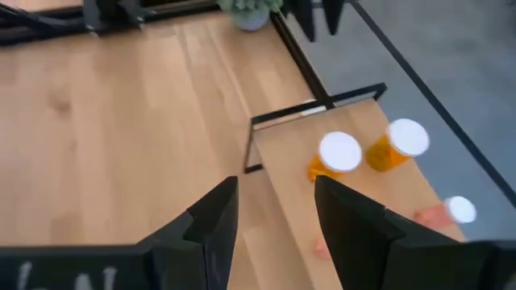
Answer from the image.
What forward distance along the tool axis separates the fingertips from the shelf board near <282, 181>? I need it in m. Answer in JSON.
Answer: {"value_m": 0.189}
